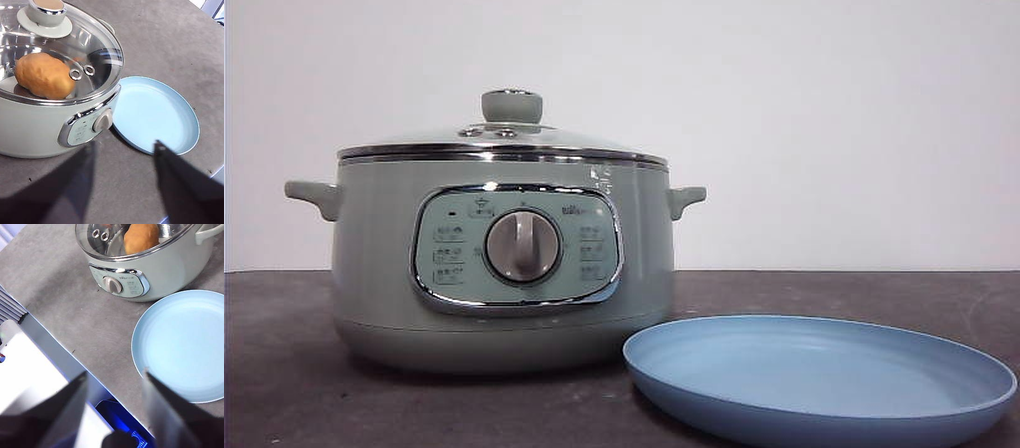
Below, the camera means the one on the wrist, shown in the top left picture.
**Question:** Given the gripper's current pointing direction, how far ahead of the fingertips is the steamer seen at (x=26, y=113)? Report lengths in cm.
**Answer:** Estimated 15.1 centimeters.

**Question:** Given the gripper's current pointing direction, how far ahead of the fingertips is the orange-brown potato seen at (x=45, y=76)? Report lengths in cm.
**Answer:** Estimated 23.0 centimeters.

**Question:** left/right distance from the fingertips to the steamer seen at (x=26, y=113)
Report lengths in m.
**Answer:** Estimate: 0.112 meters left.

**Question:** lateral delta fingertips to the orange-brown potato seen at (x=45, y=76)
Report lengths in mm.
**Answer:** 111 millimeters left or so.

